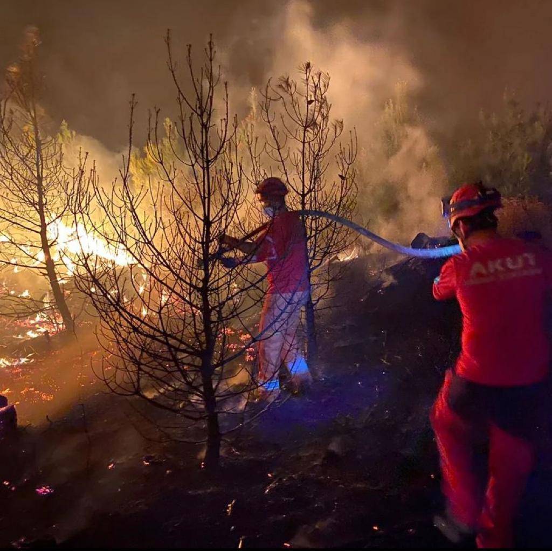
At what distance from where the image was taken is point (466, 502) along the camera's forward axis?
2.62 meters

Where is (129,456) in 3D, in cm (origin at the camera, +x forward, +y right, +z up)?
(469, -174, -214)

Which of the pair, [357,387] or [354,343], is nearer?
[357,387]

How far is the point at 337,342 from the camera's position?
25.0ft

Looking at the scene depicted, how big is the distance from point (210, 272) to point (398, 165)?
26786 millimetres

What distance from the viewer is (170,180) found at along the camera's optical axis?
2955 millimetres

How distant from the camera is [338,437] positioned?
15.0 ft

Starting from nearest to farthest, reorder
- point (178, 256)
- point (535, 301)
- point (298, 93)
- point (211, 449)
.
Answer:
point (535, 301) → point (178, 256) → point (211, 449) → point (298, 93)

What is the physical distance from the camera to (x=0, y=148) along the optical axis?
9203 mm

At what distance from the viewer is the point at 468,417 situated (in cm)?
255

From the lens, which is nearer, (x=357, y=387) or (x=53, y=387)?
(x=357, y=387)

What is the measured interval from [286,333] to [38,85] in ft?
28.4

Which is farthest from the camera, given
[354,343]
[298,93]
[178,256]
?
[354,343]

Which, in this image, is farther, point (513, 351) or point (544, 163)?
point (544, 163)

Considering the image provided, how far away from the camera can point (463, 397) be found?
2553mm

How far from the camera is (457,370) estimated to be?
2672 mm

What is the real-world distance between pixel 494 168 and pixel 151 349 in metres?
25.5

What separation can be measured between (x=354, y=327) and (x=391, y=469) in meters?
4.27

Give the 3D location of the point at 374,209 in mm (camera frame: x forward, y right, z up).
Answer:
(25203, 6257, 4200)

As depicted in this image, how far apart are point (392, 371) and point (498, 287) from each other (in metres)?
3.96

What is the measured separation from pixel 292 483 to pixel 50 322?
9702mm

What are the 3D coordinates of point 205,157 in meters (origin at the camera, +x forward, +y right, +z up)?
(3.19, -0.57, 0.95)

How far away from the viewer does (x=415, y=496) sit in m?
3.45
